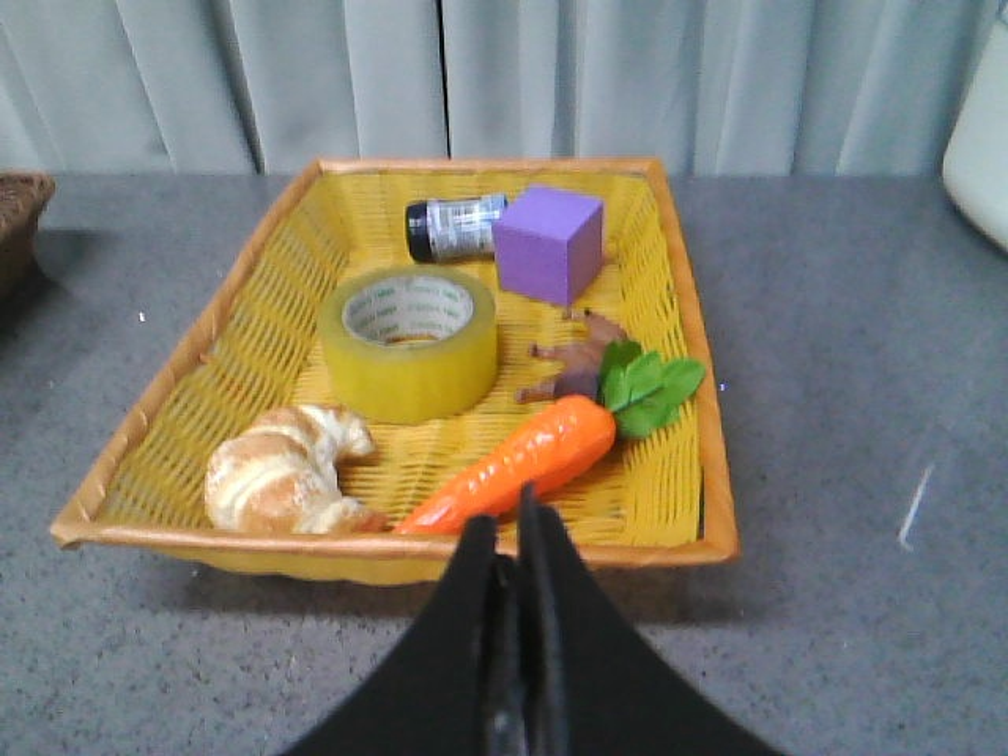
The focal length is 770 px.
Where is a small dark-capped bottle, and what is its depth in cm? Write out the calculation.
Position in the image: (449, 226)
Edge pixels: (455, 200), (460, 258)
Apparent span = sqrt((460 - 455)^2 + (258 - 200)^2) = 58 px
True span ≈ 4.4 cm
Distance from the camera = focal length * true span / apparent span = 770 * 4.4 / 58 = 58.4 cm
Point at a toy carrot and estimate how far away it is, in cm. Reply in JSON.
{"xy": [528, 457], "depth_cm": 39.2}
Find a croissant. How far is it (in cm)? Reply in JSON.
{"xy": [285, 470], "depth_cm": 37.1}
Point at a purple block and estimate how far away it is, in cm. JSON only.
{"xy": [550, 243], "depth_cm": 52.4}
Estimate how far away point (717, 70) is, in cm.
69.6
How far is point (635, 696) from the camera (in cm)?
6.8
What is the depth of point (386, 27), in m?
0.69
